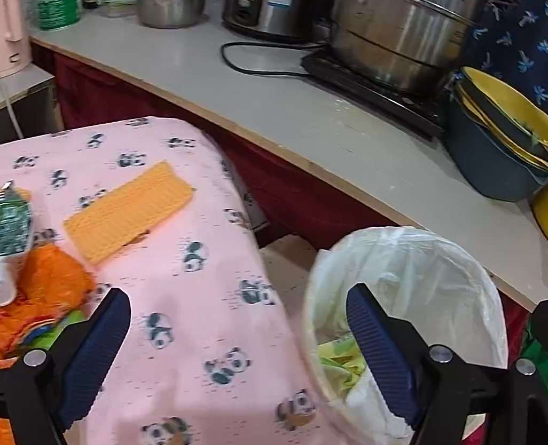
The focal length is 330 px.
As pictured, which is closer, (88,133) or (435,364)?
(435,364)

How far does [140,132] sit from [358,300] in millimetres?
405

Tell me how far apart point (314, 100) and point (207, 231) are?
31.6 cm

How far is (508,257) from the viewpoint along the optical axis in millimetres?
375

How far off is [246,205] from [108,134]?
0.300m

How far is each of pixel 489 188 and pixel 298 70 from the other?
41.2cm

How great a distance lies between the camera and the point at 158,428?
0.204 m

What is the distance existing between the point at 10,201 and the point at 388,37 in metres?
0.570

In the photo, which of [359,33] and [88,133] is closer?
[88,133]

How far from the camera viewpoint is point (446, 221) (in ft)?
1.283

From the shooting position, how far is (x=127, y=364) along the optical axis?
0.756 ft

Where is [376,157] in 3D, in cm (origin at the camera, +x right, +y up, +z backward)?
(14.7, 9.1, -44.7)

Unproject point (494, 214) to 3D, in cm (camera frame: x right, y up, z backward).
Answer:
(35.0, 0.6, -43.5)

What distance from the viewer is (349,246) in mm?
345

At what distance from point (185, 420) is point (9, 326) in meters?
0.152

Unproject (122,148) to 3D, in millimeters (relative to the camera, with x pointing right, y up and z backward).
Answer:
(-198, 97, -389)

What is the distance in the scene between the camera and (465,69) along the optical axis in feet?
1.456

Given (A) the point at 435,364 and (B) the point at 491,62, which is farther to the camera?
(B) the point at 491,62

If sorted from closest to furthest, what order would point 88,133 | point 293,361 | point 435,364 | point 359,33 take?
point 435,364, point 293,361, point 88,133, point 359,33

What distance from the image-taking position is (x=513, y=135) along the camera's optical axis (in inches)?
14.13

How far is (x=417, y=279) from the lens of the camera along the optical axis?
399 millimetres

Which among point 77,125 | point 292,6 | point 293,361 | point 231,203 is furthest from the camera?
point 77,125

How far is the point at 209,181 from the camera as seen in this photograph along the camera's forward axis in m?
0.375
